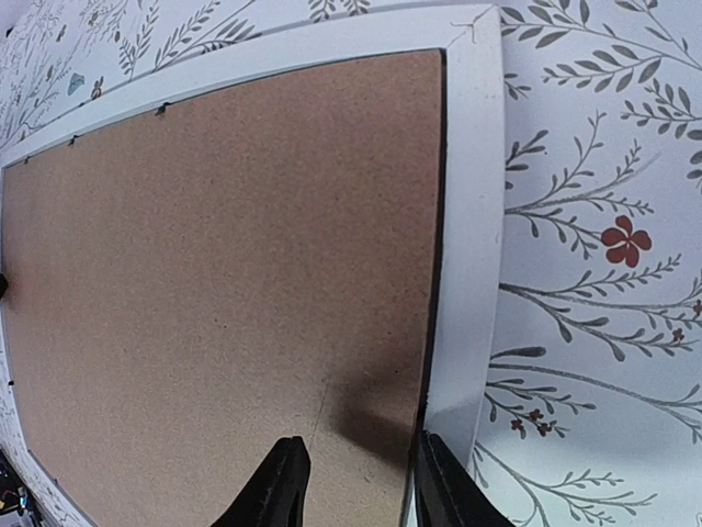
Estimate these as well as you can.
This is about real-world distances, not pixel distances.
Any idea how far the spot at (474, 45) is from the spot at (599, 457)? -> Roughly 13.1cm
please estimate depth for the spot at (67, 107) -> Roughly 20.3cm
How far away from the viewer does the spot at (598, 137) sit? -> Roughly 8.6cm
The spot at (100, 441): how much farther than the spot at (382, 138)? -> Roughly 7.7cm
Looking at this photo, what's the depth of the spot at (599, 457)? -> Roughly 8.8cm
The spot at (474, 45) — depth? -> Roughly 9.3cm
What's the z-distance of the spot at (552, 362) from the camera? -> Roughly 9.5cm
